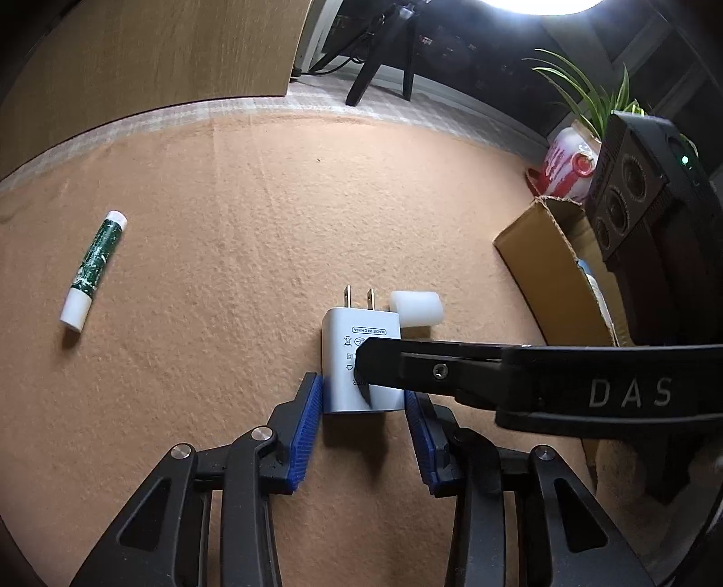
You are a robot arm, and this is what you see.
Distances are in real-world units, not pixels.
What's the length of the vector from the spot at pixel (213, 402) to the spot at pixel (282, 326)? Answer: 5.1 centimeters
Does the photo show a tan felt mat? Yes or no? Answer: yes
